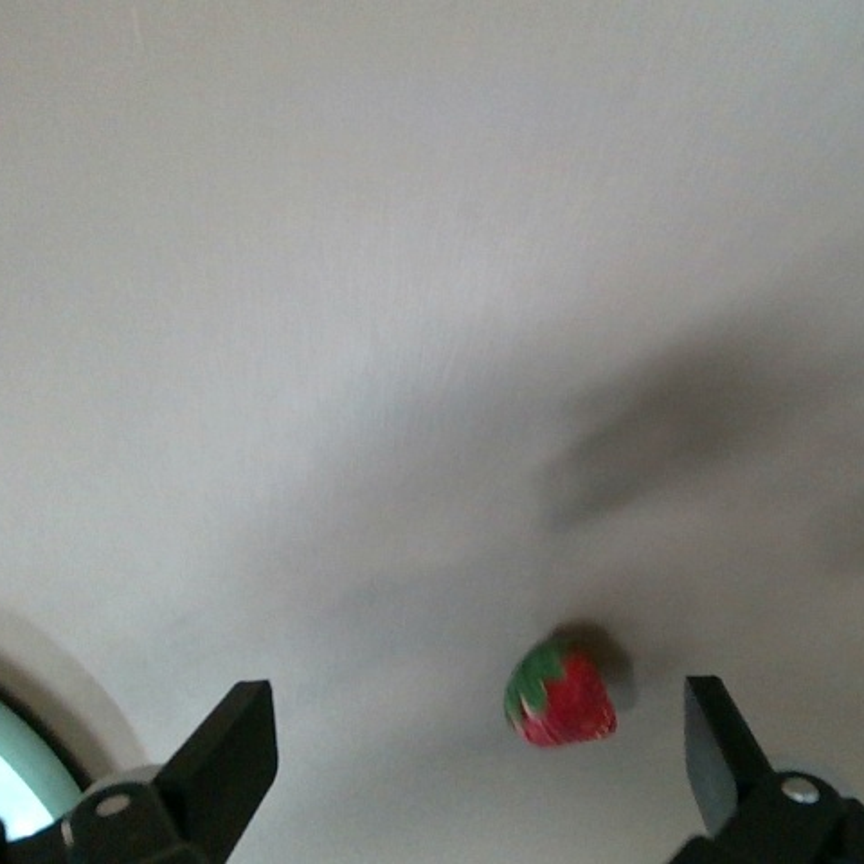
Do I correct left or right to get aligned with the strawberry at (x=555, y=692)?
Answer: Right
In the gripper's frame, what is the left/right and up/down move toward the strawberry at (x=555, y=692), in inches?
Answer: 0.8 in right; 1.2 in down
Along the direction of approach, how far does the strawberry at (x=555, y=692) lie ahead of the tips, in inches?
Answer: 2.3 in
